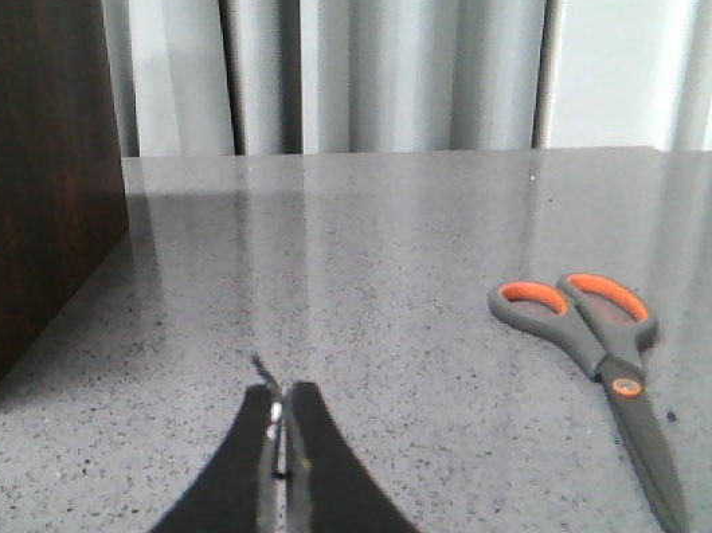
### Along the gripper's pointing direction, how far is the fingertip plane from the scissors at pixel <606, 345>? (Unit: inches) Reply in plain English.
The fingertips would come level with the scissors at pixel <606, 345> after a forward move of 6.8in.

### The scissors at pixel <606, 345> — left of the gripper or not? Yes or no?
no

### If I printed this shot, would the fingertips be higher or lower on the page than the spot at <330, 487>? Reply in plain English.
The fingertips are higher in the shot.

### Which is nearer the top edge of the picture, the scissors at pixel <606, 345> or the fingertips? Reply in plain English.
The scissors at pixel <606, 345> is nearer the top of the picture than the fingertips.

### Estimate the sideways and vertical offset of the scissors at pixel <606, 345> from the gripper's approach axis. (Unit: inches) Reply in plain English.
To line the gripper up with the scissors at pixel <606, 345> in its own frame, it should move 6.0in to the right and 3.1in down.

